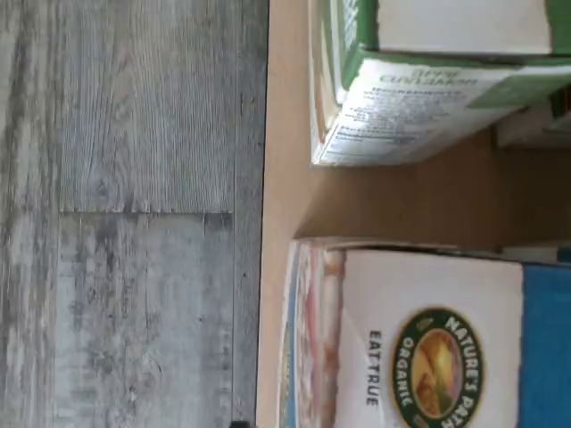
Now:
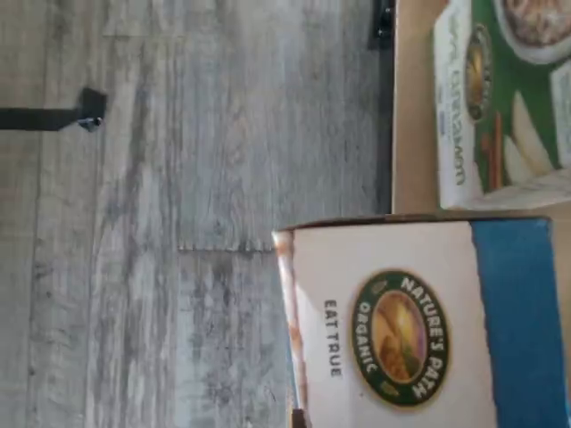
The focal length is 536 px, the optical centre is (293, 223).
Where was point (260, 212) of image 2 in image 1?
[147, 171]
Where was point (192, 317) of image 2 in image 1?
[73, 283]
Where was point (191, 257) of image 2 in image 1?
[72, 219]
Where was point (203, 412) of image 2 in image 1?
[85, 382]
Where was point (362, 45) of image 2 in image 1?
out of view
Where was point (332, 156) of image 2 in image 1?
[226, 110]
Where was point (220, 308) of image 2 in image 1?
[104, 274]
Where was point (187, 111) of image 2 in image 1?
[70, 60]
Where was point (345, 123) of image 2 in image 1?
[241, 73]
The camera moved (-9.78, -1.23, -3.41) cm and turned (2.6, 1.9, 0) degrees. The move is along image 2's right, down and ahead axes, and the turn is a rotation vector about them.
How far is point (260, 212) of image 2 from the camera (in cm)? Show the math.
Same point in image 1: (147, 171)
Lens distortion: small
Without the rotation = (147, 171) rotated by (-2.6, -1.9, 0) degrees = (128, 195)
Shift in x = 128 - 260 = -132 px
Pixels from centre = 128 - 293 = -165 px
Depth = (focal length * move right - pixels from centre * move ahead) / shift = (536 * (-9.78) - (-165) * (-3.41)) / (-132) = (-5242.08 - 562.65) / (-132) = -5804.73 / (-132) = 44.0 cm
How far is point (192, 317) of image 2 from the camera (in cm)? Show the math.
Same point in image 1: (73, 283)
Lens distortion: small
Without the rotation = (73, 283) rotated by (-2.6, -1.9, 0) degrees = (50, 309)
Shift in x = 50 - 192 = -142 px
Pixels from centre = 50 - 293 = -243 px
Depth = (focal length * move right - pixels from centre * move ahead) / shift = (536 * (-9.78) - (-243) * (-3.41)) / (-142) = (-5242.08 - 828.63) / (-142) = -6070.71 / (-142) = 42.8 cm
